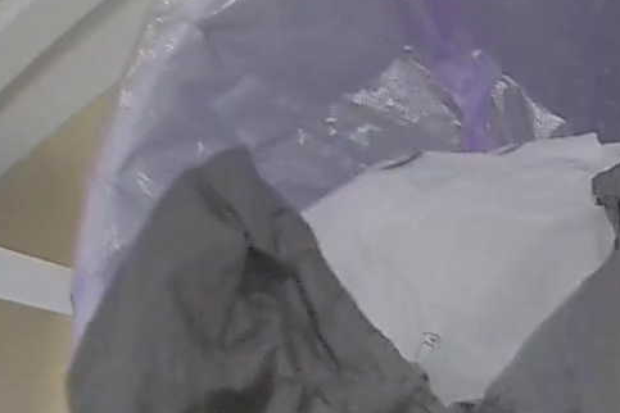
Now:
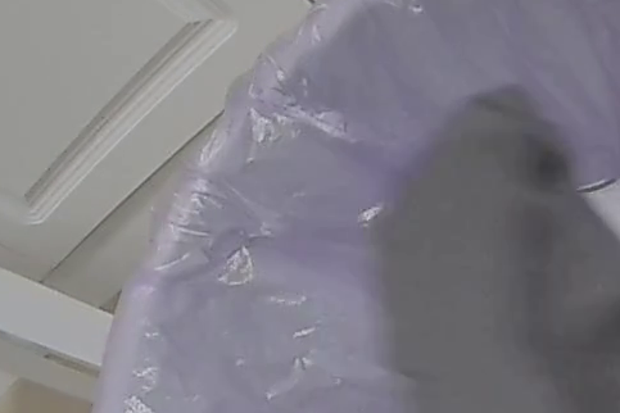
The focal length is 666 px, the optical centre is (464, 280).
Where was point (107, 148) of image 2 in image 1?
out of view
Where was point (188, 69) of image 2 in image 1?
out of view
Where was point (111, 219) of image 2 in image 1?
out of view
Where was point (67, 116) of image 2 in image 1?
out of view
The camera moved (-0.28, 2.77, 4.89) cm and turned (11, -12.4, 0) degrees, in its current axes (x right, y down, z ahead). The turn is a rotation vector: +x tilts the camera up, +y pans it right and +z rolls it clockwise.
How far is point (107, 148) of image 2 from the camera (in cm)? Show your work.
In image 1: out of view, so can't triangulate
Depth ~ 53.3 cm
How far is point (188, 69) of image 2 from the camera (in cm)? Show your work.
In image 1: out of view, so can't triangulate
Depth ~ 49.6 cm
